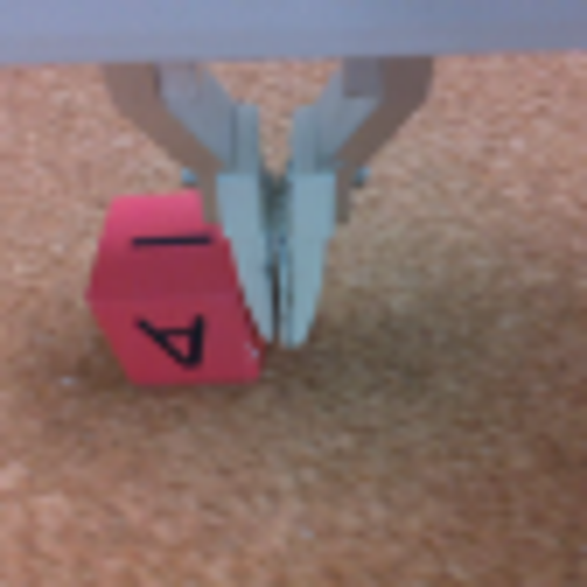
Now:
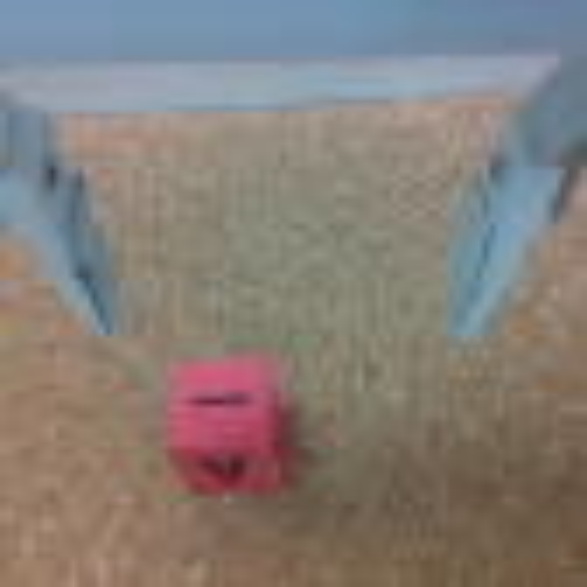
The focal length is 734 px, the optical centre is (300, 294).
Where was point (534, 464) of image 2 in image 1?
[483, 340]
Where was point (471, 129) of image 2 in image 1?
out of view
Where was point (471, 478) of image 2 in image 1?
[400, 357]
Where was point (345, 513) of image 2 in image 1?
[230, 400]
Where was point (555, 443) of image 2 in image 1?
[511, 315]
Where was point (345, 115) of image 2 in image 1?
out of view
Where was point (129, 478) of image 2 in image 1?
out of view
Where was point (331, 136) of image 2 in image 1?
out of view
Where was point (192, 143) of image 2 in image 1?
out of view
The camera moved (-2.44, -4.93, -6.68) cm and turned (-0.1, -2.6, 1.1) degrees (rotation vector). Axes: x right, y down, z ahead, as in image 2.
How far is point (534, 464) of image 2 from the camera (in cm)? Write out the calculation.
Match in image 1: (483, 340)
Lens distortion: small
With the camera's turn undone = (483, 340) rotated by (0.1, 2.6, -1.1) degrees = (520, 335)
Disparity in y = 335 - 464 = -129 px
Pixels from centre = 335 - 294 = 41 px
Depth = (focal length · move down - pixels from centre · move ahead) / disparity = (734 · (-4.93) - 41 · (-6.68)) / (-129) = (-3618.62 - (-273.88)) / (-129) = -3344.74 / (-129) = 25.9 cm
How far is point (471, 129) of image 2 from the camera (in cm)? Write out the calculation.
Match in image 1: out of view, so can't triangulate
Depth ≈ 37.0 cm
